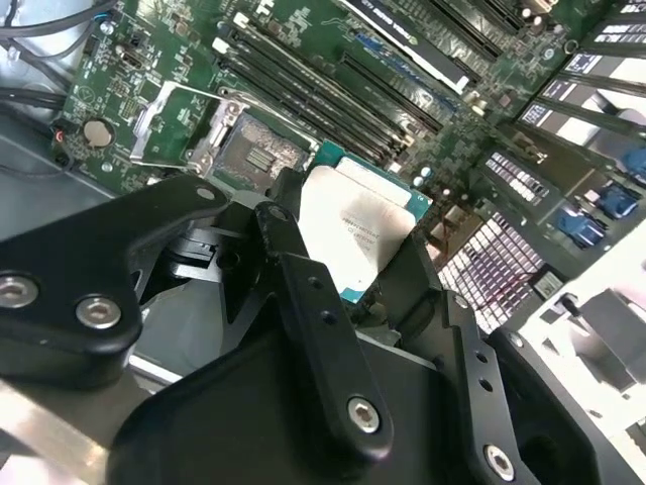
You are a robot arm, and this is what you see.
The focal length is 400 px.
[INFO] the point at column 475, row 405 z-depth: 7.7 cm
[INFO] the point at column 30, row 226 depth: 25.1 cm
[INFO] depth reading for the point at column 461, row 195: 32.9 cm
